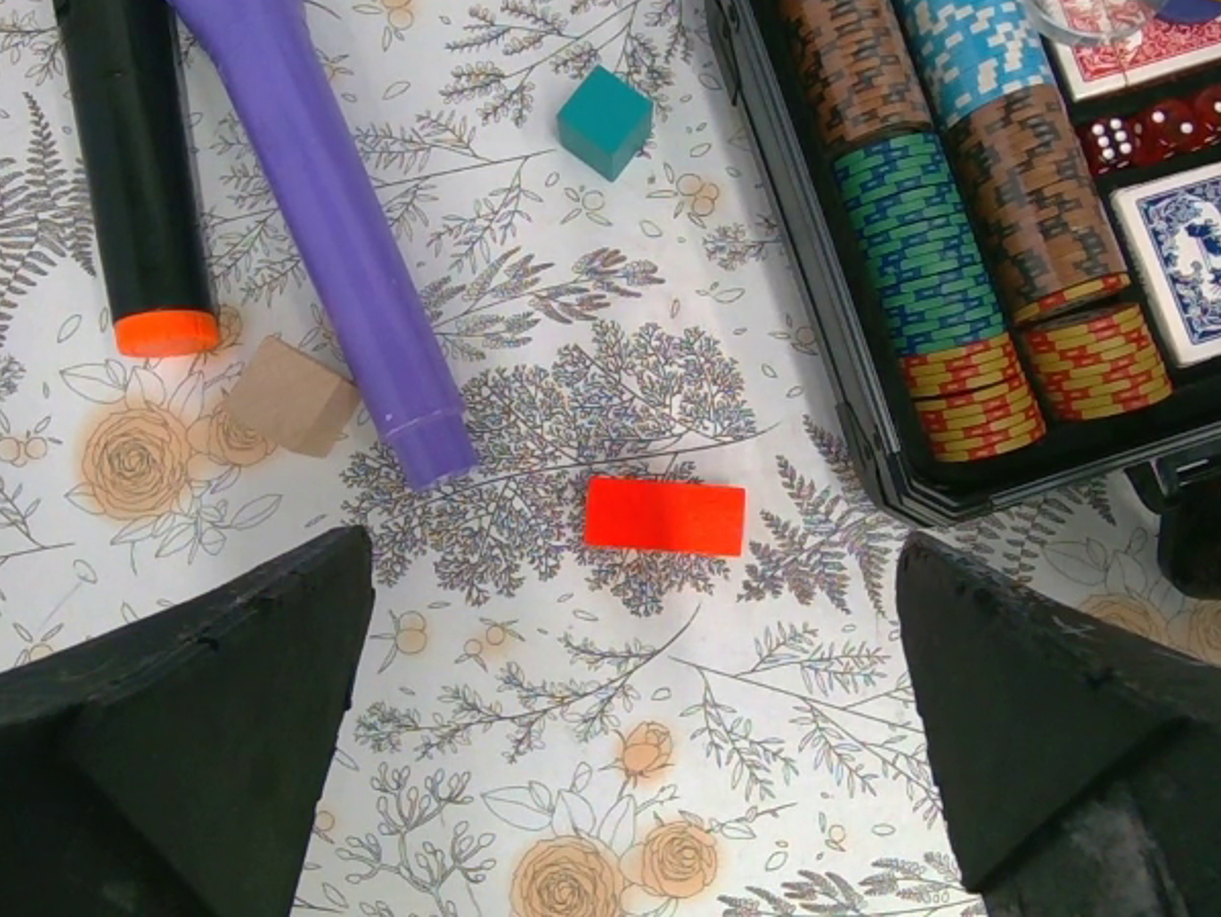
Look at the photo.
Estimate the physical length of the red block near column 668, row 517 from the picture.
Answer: Somewhere around 2.1 in.
